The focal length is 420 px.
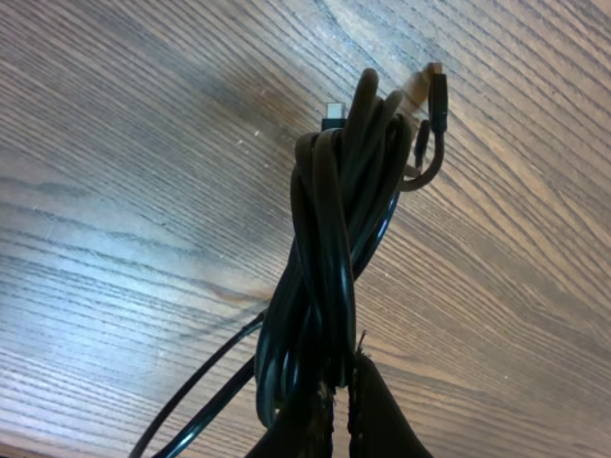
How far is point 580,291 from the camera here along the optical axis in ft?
1.029

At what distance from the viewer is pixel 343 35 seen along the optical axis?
0.738 ft

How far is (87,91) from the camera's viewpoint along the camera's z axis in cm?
22.4

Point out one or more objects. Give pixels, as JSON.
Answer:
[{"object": "cables", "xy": [328, 242]}]

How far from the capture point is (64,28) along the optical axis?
0.212 meters

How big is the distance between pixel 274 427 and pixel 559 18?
277 millimetres

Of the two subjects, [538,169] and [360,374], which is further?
[538,169]

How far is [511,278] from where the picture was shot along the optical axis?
30.0 centimetres

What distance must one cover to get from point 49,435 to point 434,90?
1.135 feet

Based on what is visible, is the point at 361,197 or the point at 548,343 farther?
the point at 548,343

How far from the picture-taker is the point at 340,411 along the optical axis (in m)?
0.332

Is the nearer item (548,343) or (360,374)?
(360,374)

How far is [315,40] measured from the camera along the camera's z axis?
22.4cm

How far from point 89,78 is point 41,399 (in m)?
0.213

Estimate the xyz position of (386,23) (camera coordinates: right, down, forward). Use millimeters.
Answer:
(45, -113, 225)

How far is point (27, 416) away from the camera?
29.7cm

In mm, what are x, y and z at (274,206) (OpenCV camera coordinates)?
(-18, -14, 258)

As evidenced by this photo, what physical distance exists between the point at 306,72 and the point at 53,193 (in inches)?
6.10
